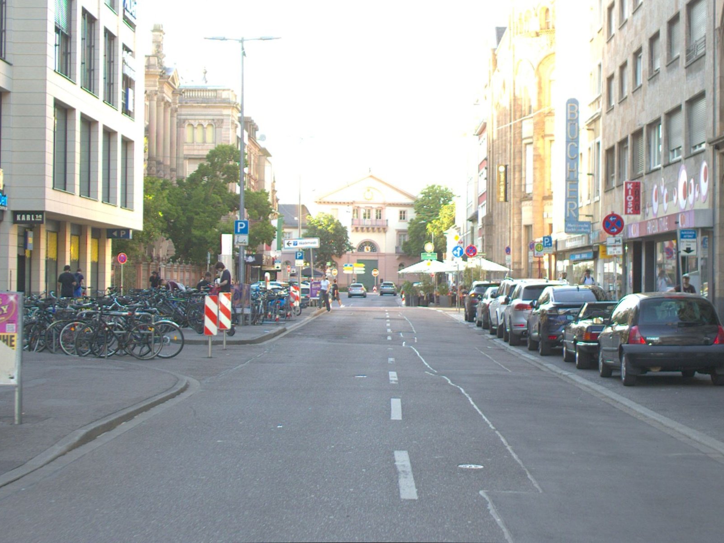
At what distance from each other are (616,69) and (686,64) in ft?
54.1

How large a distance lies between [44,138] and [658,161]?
72.6 ft

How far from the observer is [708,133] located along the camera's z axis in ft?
154

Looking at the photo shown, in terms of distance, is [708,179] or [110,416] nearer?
[110,416]

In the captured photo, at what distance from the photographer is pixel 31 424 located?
14770 mm

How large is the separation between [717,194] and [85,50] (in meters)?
28.2

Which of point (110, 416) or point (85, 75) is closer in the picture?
point (110, 416)

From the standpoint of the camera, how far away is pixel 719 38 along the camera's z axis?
45529 mm

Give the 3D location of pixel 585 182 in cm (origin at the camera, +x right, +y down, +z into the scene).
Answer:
(985, -389, 6840)

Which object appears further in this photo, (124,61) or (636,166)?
(124,61)

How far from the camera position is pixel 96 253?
71.3 meters

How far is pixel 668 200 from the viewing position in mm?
52275

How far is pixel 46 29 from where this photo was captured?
56.6m

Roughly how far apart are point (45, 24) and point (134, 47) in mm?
15076

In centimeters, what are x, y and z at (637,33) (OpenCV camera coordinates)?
(1072, -920, 6027)

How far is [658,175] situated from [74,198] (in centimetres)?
2183

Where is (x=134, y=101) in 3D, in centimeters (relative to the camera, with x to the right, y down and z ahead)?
(-1050, -781, 7153)

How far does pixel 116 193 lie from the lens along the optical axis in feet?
220

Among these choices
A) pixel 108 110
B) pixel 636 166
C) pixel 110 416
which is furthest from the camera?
pixel 108 110

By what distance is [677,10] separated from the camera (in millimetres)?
51065

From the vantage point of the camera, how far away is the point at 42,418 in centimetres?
1668

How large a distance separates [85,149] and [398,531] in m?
53.4

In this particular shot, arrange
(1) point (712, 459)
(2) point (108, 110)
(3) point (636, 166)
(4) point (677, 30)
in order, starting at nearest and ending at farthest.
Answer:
(1) point (712, 459), (4) point (677, 30), (3) point (636, 166), (2) point (108, 110)
